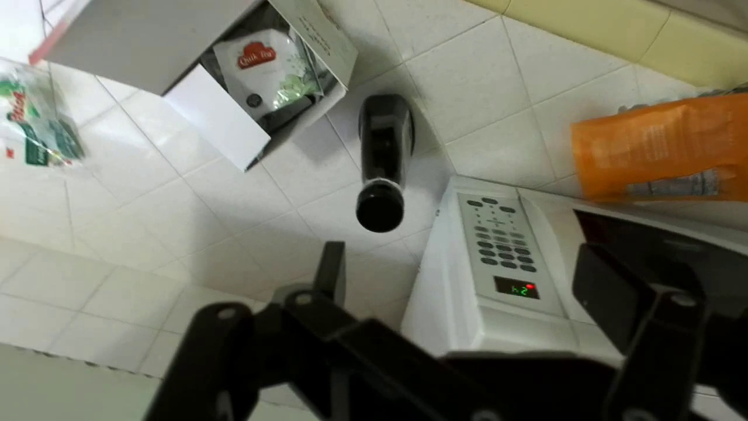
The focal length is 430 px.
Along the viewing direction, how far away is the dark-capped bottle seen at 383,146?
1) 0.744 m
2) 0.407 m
2)
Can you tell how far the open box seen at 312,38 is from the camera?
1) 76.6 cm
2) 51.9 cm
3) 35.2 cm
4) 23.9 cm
3)
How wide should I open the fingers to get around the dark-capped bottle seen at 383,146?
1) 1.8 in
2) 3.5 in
1)
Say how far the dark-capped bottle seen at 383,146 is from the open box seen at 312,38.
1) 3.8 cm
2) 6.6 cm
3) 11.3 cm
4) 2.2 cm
3)
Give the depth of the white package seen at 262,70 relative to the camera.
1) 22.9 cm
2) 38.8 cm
2)
